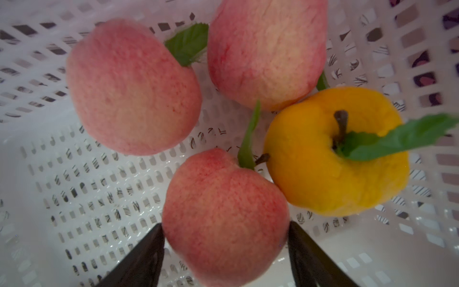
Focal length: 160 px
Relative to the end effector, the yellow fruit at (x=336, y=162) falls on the right.
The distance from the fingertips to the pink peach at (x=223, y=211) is 1.1 in.
